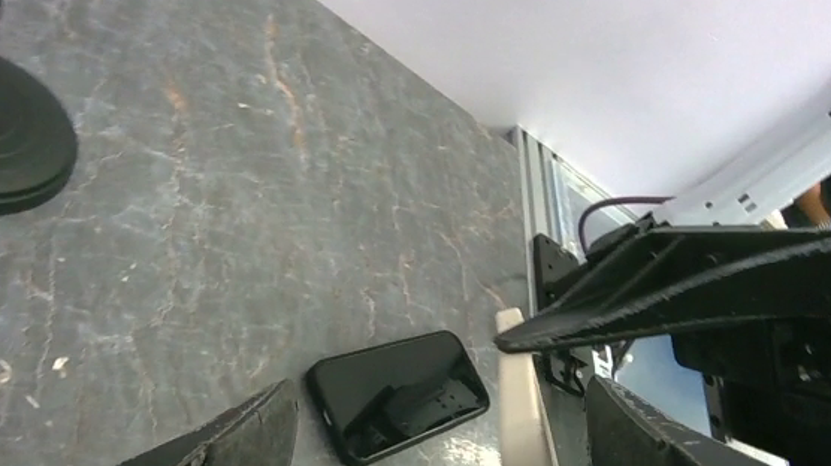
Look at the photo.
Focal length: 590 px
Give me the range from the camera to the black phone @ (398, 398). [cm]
41.6 centimetres, roughly.

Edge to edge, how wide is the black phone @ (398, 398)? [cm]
Approximately 7.6 centimetres.

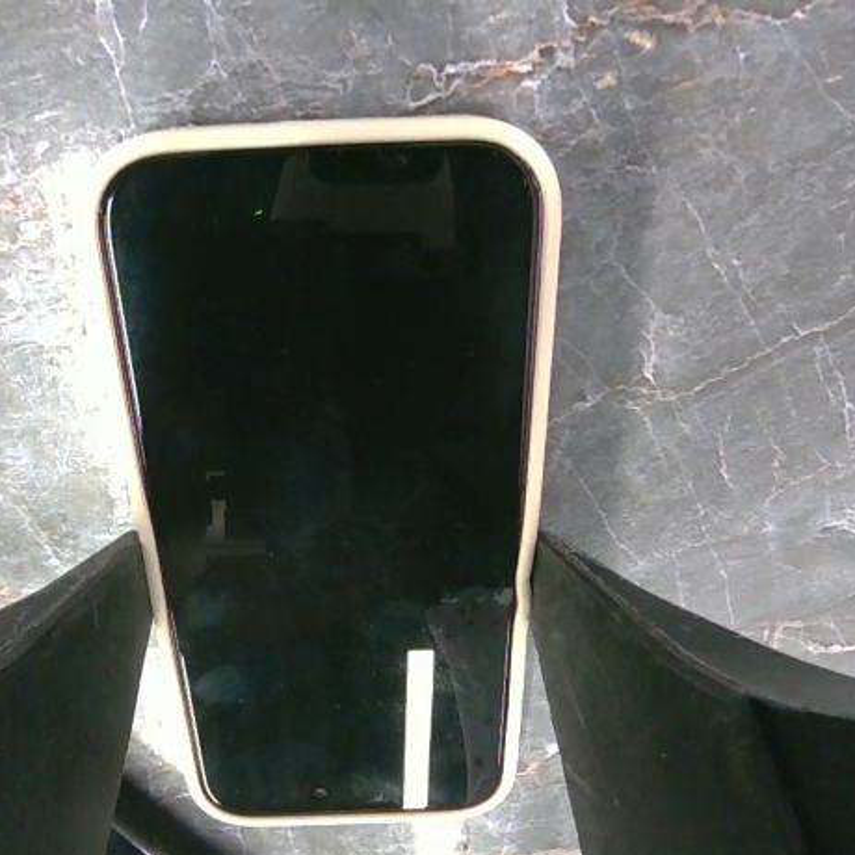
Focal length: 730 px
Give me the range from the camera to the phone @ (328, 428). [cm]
13.2 centimetres, roughly.

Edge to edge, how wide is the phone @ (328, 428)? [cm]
Approximately 7.7 centimetres.

